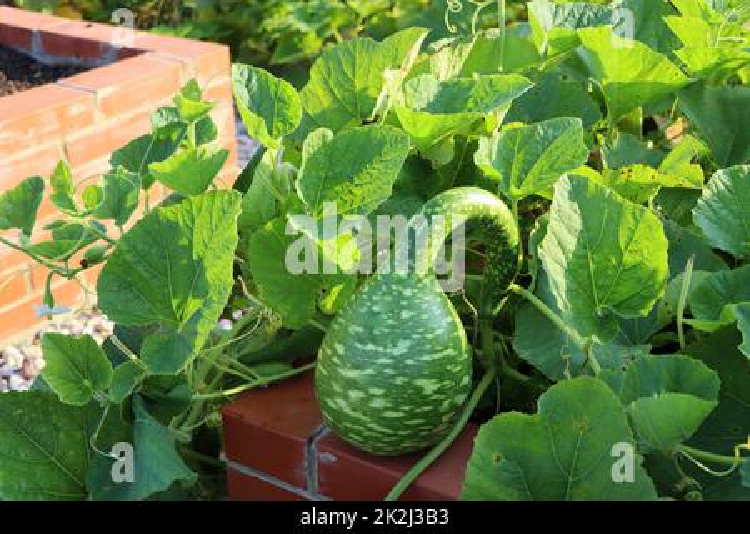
Input: what depth is the gourd stem near (445, 439) at
No need to be exact.
Output: 6ft
Input: Need to know how long the green bottle-shaped gourd is before moving on. No need to be exact.
Output: 1ft
Input: Give me the depth of the green bottle-shaped gourd. No need to be exact.
Output: 5ft
Input: Quick one: is the green bottle-shaped gourd under 0.3ft wide?
Output: Nope
